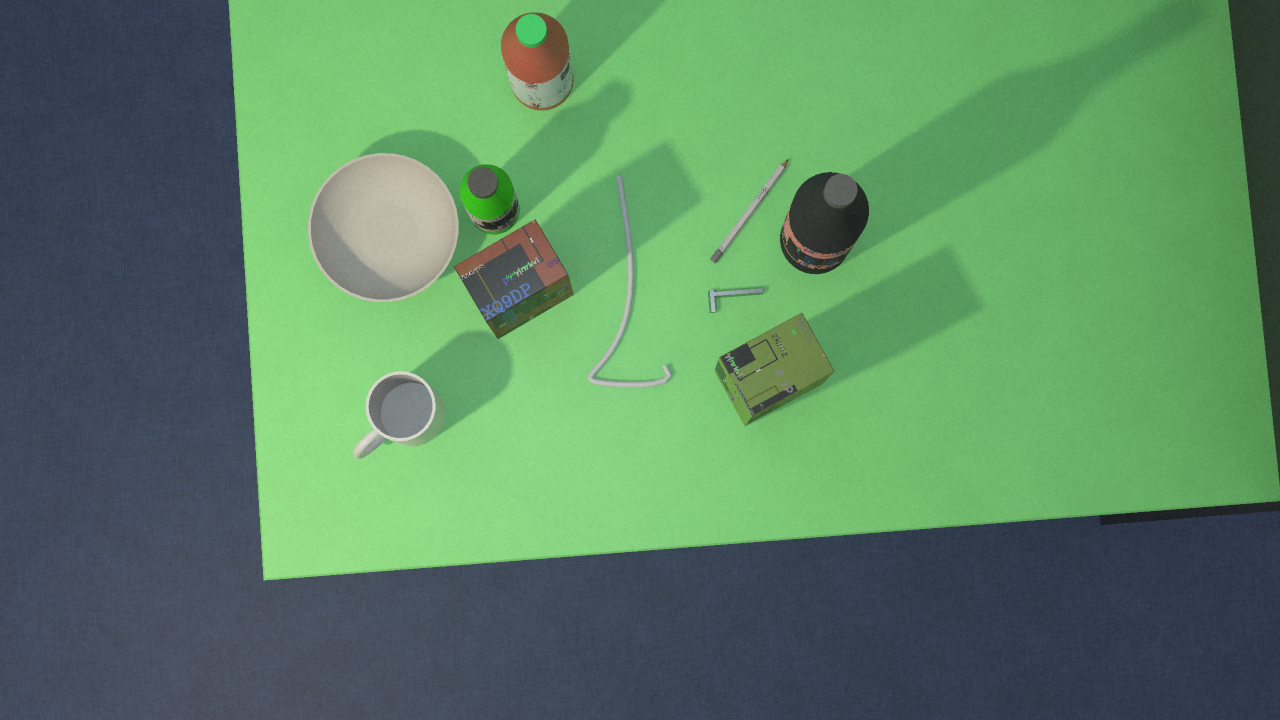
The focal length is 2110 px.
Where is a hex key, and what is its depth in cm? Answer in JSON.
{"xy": [730, 293], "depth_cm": 224.5}
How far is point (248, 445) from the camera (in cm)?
313.5
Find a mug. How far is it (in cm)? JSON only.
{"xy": [401, 412], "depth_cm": 223.7}
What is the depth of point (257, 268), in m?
2.256
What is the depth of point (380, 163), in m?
2.232
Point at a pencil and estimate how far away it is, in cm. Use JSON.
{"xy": [748, 212], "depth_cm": 225.2}
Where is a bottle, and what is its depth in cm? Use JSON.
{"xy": [537, 60], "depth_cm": 209.8}
